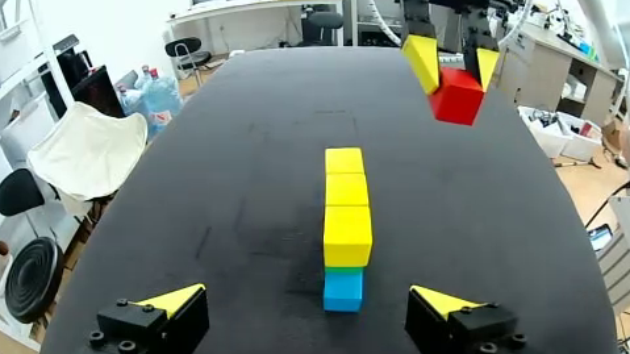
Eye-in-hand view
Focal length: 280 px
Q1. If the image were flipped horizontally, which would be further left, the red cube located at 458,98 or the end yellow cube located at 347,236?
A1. The red cube.

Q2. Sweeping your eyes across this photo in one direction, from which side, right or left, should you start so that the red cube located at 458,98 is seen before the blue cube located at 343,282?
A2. Right.

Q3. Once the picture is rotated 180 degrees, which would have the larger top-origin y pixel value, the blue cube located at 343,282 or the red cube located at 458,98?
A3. The red cube.

